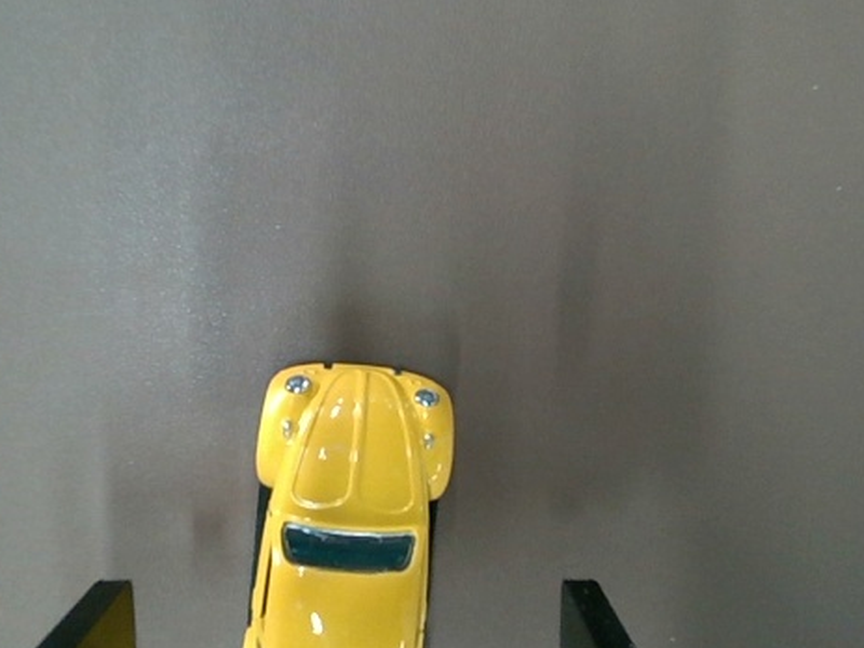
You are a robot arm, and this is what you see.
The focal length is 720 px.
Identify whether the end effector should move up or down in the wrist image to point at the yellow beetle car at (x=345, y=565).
Up.

